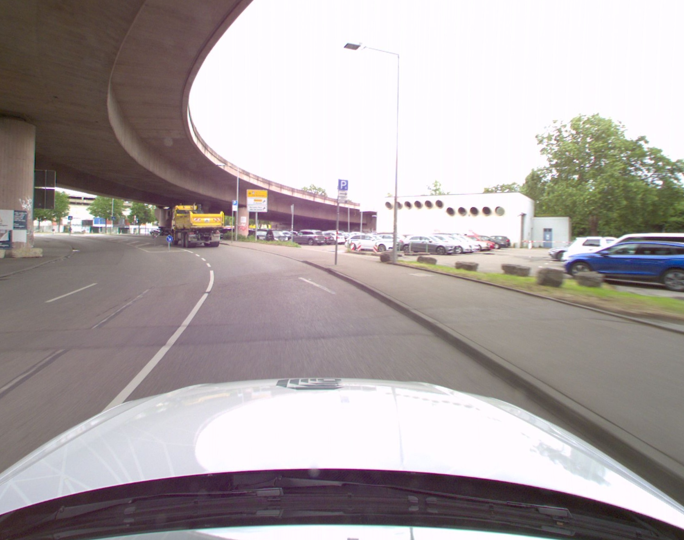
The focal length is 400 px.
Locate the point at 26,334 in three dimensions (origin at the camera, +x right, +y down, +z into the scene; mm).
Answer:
(-4889, 984, 5796)

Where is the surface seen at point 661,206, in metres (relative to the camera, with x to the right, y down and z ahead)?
(39.13, -8.05, 52.81)

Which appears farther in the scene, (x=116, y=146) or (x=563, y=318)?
(x=116, y=146)

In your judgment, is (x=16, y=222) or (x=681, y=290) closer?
(x=681, y=290)

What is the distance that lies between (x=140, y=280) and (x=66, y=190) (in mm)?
44093

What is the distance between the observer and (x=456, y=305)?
738 centimetres

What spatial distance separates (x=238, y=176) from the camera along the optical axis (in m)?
38.7

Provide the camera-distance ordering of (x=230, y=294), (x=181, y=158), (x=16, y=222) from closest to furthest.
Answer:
1. (x=230, y=294)
2. (x=16, y=222)
3. (x=181, y=158)

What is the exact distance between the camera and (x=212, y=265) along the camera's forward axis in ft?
54.8

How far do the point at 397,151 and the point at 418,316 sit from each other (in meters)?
10.4

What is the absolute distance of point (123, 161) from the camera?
1098 inches

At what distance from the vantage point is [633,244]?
15244mm

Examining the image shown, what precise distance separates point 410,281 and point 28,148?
2114cm

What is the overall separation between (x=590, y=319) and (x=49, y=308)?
9764mm

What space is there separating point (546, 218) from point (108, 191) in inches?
2386

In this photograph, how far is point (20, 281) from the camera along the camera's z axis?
1201 cm

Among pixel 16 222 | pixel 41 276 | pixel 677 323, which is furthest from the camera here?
pixel 16 222

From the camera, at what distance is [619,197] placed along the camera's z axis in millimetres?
51721

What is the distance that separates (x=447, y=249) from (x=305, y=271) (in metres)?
18.1

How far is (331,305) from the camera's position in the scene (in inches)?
319

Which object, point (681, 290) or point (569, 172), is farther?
point (569, 172)

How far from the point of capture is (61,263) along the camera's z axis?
18.0 meters

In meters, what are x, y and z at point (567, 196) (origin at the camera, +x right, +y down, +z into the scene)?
(28.70, -9.60, 53.78)
